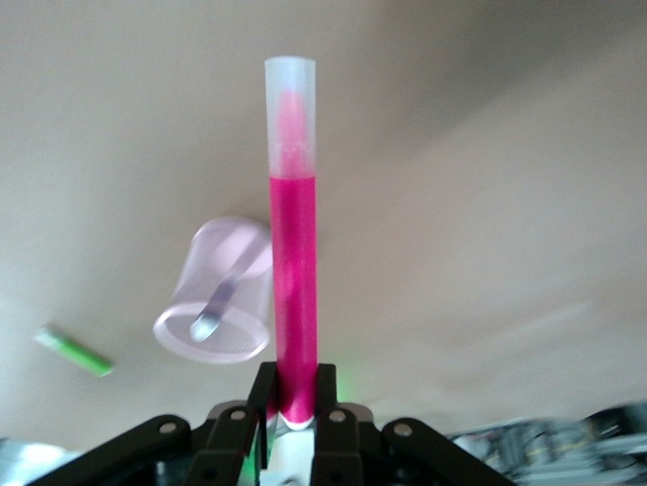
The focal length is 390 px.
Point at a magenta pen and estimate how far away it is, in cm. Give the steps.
Pixel: (292, 244)
Edge pixels: (289, 57), (294, 429)
Span in pixels = √((294 - 289)² + (429 - 57)²) = 372 px
True span ≈ 13.1 cm
Depth = focal length × true span / span in pixels = 390 × 13.1 / 372 = 13.7 cm
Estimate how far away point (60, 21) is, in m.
0.231
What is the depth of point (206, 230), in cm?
34.4
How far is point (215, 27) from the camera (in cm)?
23.0
